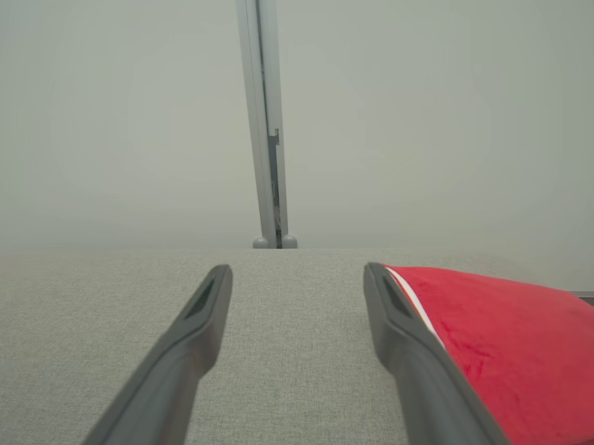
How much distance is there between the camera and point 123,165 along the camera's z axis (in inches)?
29.62

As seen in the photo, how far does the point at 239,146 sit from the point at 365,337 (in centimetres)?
53.3

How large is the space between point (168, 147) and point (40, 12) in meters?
0.34

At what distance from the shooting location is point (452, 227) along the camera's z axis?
0.78 m

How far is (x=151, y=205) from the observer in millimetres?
789

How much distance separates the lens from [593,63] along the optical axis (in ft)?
2.07

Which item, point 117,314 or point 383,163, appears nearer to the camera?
point 117,314

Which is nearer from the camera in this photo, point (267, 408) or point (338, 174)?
point (267, 408)

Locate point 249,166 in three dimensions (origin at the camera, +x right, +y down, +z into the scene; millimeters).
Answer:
(-108, -127, 744)

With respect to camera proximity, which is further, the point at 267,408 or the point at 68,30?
the point at 68,30

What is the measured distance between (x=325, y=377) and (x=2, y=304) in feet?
1.35

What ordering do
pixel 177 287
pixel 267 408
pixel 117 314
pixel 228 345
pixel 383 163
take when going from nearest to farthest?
pixel 267 408 < pixel 228 345 < pixel 117 314 < pixel 177 287 < pixel 383 163

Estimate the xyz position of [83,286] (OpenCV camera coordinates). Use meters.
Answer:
(-0.282, 0.084, 0.419)

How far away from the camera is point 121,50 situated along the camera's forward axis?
0.66 metres

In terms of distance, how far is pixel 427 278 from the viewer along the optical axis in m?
0.29

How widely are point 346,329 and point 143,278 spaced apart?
0.28 m

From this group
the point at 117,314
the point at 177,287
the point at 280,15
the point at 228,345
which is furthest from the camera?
the point at 280,15

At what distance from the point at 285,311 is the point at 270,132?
47.2 centimetres

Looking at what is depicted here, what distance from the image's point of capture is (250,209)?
78.5 cm

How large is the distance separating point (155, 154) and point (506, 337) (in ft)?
2.40

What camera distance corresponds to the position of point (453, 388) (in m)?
0.06

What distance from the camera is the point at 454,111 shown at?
68.3 cm

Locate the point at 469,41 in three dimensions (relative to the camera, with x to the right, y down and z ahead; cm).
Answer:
(32.4, -34.2, 63.3)
